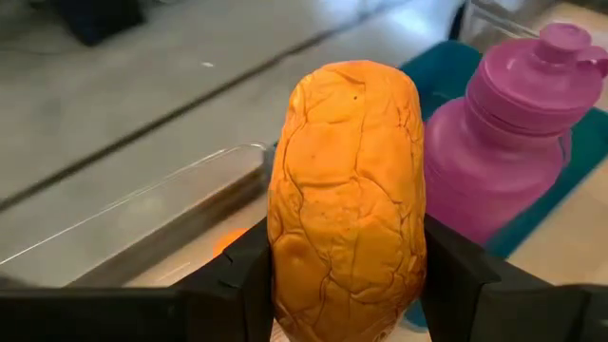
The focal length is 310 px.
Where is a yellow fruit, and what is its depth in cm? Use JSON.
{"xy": [347, 189], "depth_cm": 7.6}
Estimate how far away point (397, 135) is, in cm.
8.1
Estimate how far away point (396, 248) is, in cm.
7.5
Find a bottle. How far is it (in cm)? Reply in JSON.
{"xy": [497, 132], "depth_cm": 13.5}
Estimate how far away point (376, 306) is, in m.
0.078
